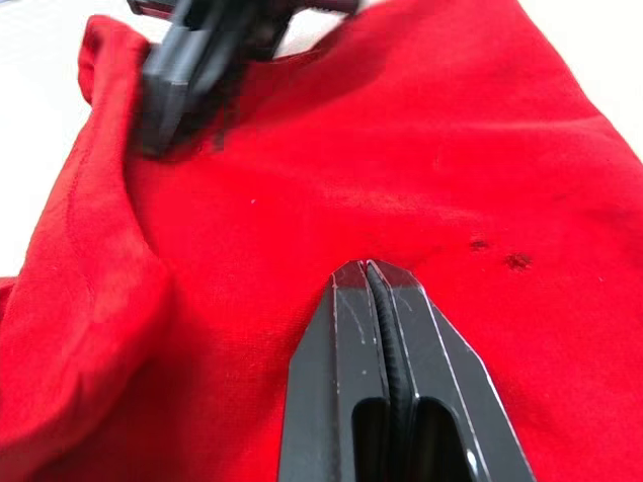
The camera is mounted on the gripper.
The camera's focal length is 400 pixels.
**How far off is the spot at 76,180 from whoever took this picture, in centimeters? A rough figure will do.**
Estimated at 11 cm.

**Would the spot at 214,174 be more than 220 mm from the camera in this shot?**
No

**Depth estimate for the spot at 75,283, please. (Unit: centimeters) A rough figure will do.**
I'd estimate 9 cm.

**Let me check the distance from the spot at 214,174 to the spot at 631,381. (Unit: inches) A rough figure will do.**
Estimated: 5 in.

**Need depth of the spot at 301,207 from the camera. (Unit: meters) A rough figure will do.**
I'd say 0.11 m.

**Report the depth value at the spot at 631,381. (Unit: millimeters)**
79 mm, roughly.

